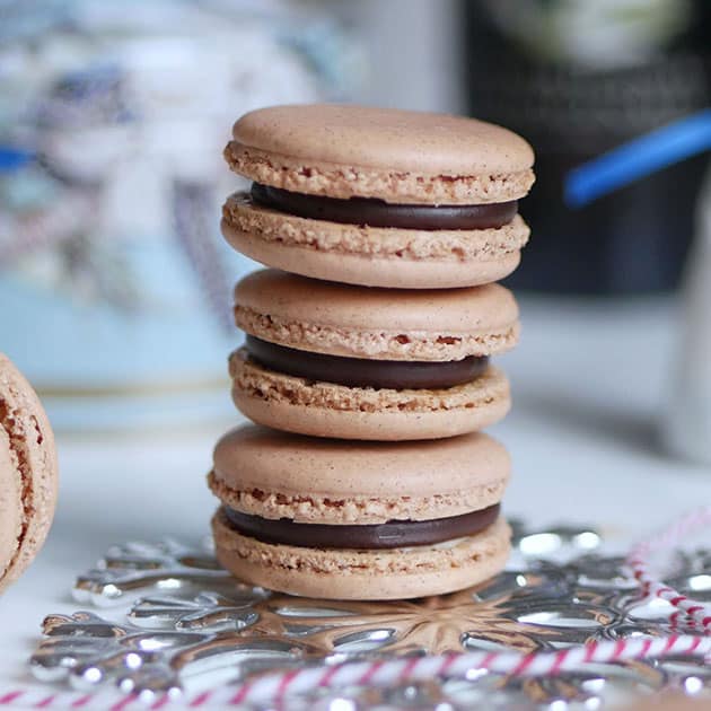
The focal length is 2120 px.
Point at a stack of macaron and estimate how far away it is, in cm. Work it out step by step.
Position in the image: (368, 349)
Endpoints: (354, 596), (385, 112)
Apparent span = √((385 − 354)² + (596 − 112)²) = 485 px
Real span ≈ 7.3 cm
Distance = focal length × real span ÷ apparent span = 2120 × 7.3 ÷ 485 = 31.9 cm
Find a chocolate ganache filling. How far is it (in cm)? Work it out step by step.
Position in the image: (361, 533)
Endpoints: (237, 530), (497, 517)
Apparent span = √((497 − 237)² + (530 − 517)²) = 260 px
Real span ≈ 3.9 cm
Distance = focal length × real span ÷ apparent span = 2120 × 3.9 ÷ 260 = 31.8 cm
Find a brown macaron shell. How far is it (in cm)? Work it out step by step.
Position in the image: (380, 154)
Endpoints: (229, 142), (532, 165)
Apparent span = √((532 − 229)² + (165 − 142)²) = 304 px
Real span ≈ 4.4 cm
Distance = focal length × real span ÷ apparent span = 2120 × 4.4 ÷ 304 = 30.7 cm
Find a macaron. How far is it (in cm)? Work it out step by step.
Position in the image: (378, 195)
Endpoints: (231, 168), (516, 207)
Apparent span = √((516 − 231)² + (207 − 168)²) = 288 px
Real span ≈ 4.2 cm
Distance = focal length × real span ÷ apparent span = 2120 × 4.2 ÷ 288 = 30.9 cm
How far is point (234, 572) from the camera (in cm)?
32.9
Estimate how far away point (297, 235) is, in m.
0.31
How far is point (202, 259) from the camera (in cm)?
42.4
